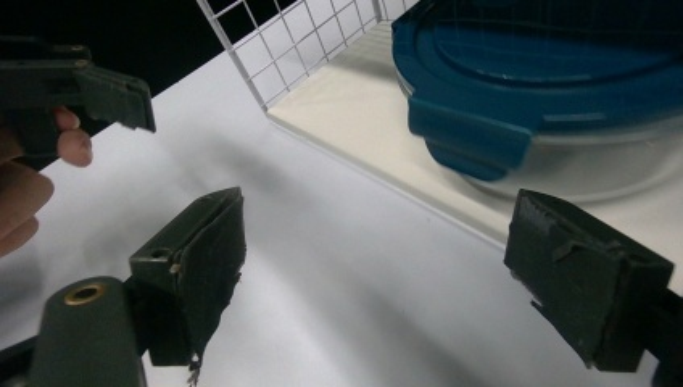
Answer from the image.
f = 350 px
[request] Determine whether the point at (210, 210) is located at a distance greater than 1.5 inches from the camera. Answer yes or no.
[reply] Yes
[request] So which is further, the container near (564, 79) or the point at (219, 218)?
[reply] The container near (564, 79).
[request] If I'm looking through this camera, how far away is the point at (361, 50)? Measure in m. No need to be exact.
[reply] Maybe 0.33 meters.
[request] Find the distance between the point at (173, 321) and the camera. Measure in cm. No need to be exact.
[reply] It's 7 centimeters away.
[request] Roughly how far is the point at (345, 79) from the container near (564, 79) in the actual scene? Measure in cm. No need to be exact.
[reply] That's roughly 20 centimeters.
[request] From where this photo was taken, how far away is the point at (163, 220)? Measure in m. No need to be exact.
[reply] Somewhere near 0.27 meters.
